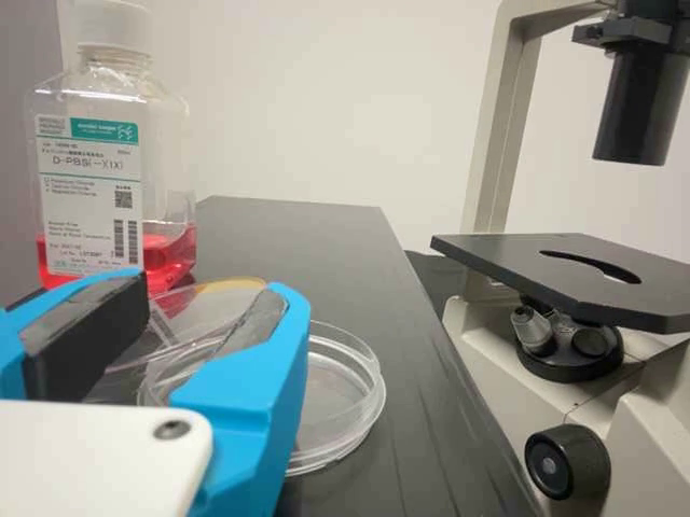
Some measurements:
Q: What's the distance from my viewpoint to the spot at pixel x=562, y=117?
A: Approximately 100.4 cm
Q: Estimate the distance between the camera and the spot at pixel x=588, y=130.
A: Approximately 101.1 cm
Q: Please identify which of the spot at pixel x=418, y=423 and the spot at pixel x=272, y=116 is nearest the camera.
A: The spot at pixel x=418, y=423
Q: What's the distance to the spot at pixel x=478, y=307 from the camera position?
A: Approximately 43.3 cm
Q: Not the pixel distance, the real one: how far is the spot at pixel x=272, y=116 from the spot at pixel x=478, y=307?
A: Approximately 73.5 cm
